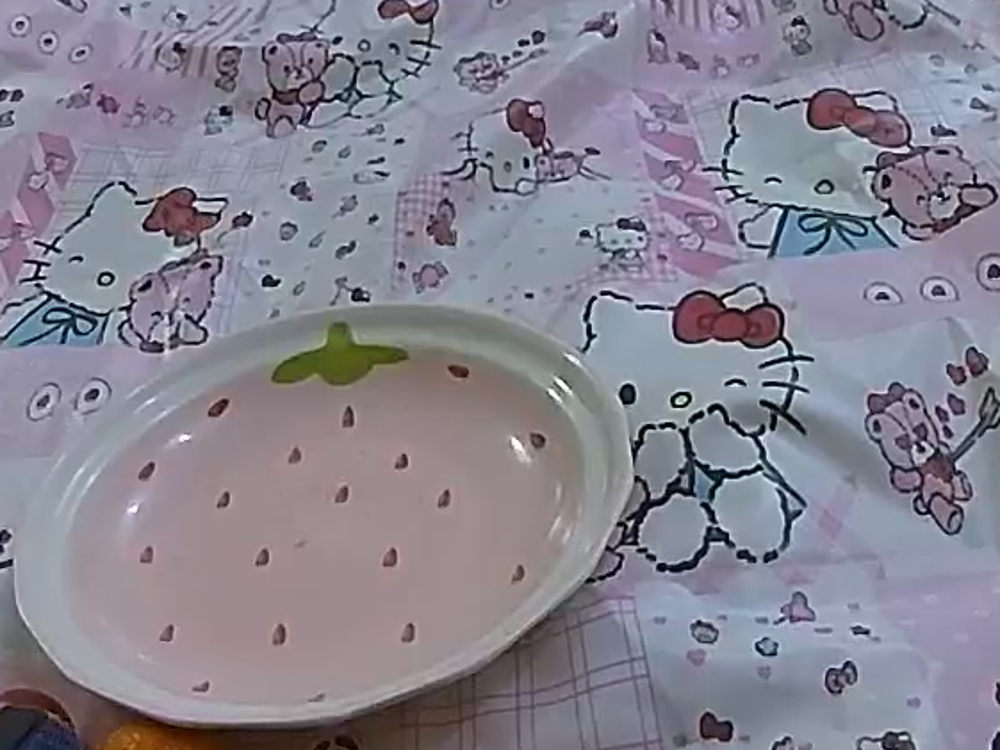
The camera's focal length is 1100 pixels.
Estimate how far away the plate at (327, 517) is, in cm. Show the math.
Physical size ≈ 19.8 cm
Edge pixels: (26, 620), (619, 408)
Size in pixels = √((619 - 26)² + (620 - 408)²) = 630 px
Distance = focal length × physical size / size in pixels = 1100 × 19.8 / 630 = 34.6 cm
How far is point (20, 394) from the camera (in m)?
0.408
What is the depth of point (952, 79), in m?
0.501
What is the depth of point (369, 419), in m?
0.402
